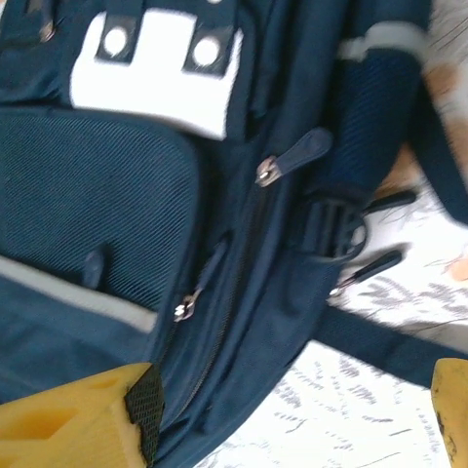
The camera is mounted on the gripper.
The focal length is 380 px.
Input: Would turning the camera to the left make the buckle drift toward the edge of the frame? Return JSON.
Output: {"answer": "yes"}
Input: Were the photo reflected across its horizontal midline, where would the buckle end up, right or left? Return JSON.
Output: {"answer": "right"}
